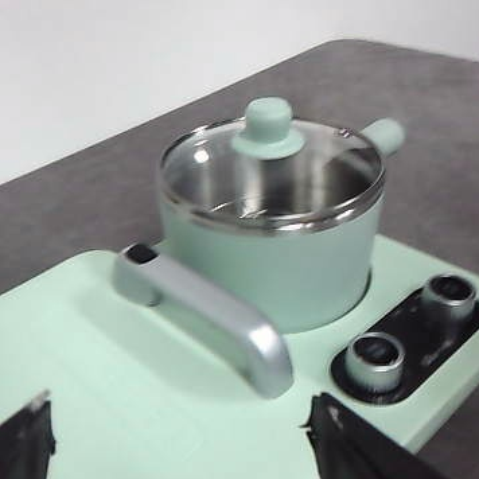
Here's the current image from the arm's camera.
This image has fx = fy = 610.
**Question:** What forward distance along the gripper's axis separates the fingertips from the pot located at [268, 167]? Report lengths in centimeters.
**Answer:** 31.2 centimeters.

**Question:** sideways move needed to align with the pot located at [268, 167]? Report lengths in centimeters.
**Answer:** Right by 5.9 centimeters.

